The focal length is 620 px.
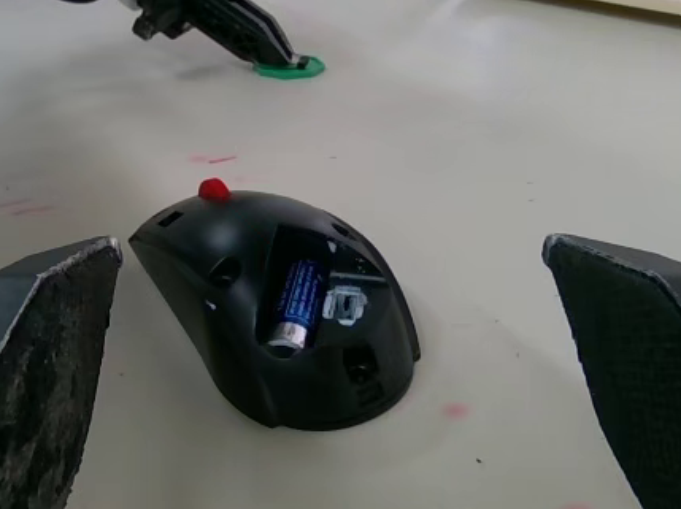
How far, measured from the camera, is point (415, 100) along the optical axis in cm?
37.7

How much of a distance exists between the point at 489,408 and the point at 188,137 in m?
0.216

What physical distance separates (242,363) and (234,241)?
39 millimetres

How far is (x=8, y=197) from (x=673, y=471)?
10.38 inches

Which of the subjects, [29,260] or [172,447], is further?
[172,447]

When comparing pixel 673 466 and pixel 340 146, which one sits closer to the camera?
pixel 673 466

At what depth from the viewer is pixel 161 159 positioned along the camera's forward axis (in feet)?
0.977

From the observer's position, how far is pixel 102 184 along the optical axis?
27.3 centimetres

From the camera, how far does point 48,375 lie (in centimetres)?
7.0

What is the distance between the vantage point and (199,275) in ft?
0.595

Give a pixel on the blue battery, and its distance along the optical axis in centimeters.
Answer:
[297, 302], 17.4 centimeters

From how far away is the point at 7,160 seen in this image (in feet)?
0.947

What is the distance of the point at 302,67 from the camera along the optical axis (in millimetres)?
408

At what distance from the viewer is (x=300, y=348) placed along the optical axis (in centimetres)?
16.5

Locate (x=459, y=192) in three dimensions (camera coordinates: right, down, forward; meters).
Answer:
(0.052, -0.028, 0.278)

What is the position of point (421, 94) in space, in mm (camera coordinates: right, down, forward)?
(50, -100, 385)

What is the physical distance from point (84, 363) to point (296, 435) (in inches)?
3.62

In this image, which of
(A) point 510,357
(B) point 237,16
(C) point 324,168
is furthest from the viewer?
(B) point 237,16
